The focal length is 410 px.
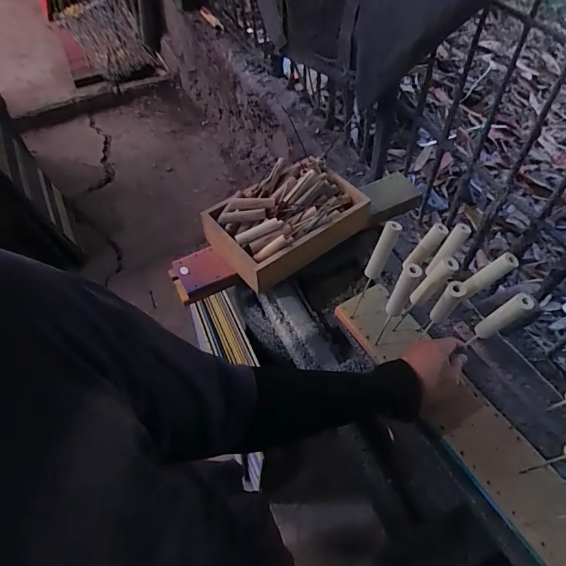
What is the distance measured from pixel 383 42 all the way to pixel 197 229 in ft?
4.399

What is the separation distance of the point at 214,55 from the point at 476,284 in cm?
228.8

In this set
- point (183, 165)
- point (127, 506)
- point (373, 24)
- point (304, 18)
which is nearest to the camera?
point (127, 506)

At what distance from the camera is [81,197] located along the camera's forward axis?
2.208 metres

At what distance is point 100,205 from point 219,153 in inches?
28.65

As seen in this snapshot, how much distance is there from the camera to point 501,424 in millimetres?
530

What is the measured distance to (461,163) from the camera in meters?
2.101

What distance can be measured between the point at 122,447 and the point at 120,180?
229.5cm

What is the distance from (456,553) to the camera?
0.505 meters

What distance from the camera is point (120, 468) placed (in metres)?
0.230

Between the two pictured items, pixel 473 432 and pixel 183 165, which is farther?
pixel 183 165

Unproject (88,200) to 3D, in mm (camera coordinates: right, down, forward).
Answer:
(-1046, -444, 2199)

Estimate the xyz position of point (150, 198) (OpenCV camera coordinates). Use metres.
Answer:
(-0.712, -0.454, 2.193)

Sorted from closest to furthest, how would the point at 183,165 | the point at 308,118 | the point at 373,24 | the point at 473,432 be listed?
the point at 473,432, the point at 373,24, the point at 308,118, the point at 183,165

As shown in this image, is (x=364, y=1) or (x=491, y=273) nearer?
(x=491, y=273)

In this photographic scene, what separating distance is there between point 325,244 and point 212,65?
6.723 feet

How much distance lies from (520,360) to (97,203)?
2161mm

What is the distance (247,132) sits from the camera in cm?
216.5

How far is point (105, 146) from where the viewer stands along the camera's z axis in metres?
2.498

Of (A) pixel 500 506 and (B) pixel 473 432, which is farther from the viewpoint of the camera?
(B) pixel 473 432

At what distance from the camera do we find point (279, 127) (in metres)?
1.843

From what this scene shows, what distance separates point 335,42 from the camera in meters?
1.318

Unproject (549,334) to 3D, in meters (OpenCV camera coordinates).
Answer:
(1.067, 0.207, 1.637)
